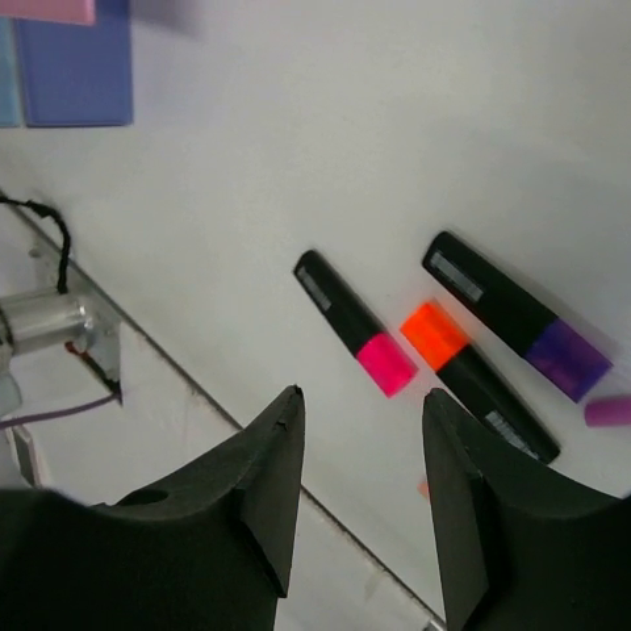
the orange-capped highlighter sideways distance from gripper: Right 0.034 m.
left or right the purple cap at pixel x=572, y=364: Right.
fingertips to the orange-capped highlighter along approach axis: 0.098 m.
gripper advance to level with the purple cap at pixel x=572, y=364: 0.055 m.
